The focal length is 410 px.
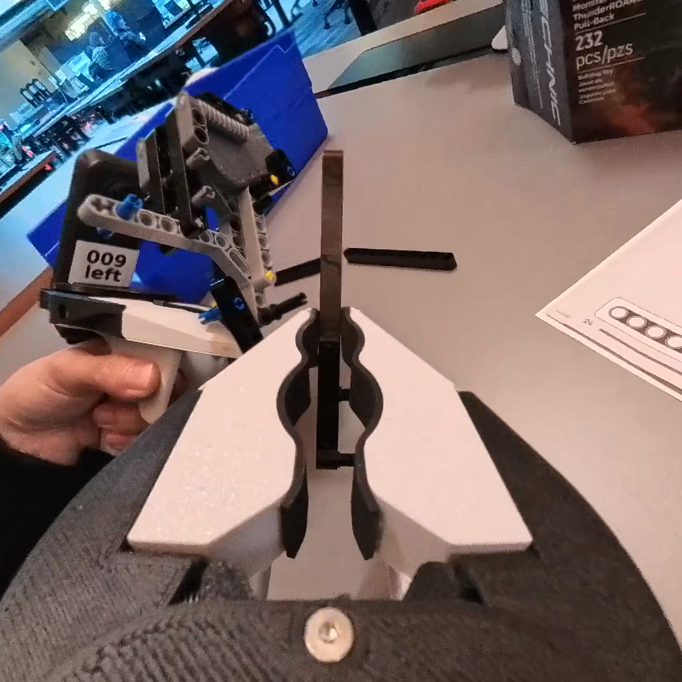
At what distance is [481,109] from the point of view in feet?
1.142

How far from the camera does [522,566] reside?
6.1cm

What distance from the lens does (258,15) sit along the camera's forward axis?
312.4 centimetres

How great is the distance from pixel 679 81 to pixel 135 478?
0.972ft

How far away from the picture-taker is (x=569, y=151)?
0.265 meters

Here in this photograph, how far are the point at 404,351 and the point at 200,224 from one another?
9.3 centimetres

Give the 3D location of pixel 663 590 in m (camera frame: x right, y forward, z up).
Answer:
(0.095, 0.123, -0.074)

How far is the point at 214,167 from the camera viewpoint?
0.164 m

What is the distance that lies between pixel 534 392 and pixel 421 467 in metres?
0.124

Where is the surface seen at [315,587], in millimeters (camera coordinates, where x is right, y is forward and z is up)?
(-11, 170, -104)

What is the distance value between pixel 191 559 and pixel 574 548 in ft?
0.191

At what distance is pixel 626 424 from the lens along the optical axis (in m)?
0.155

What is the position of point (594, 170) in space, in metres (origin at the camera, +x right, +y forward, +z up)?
(0.145, 0.244, 0.098)

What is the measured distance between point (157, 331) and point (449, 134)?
29.3cm

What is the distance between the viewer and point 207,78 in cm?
49.8

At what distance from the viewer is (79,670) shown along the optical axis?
0.045 m

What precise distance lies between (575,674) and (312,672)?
1.17 inches

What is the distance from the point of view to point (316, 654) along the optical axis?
48mm
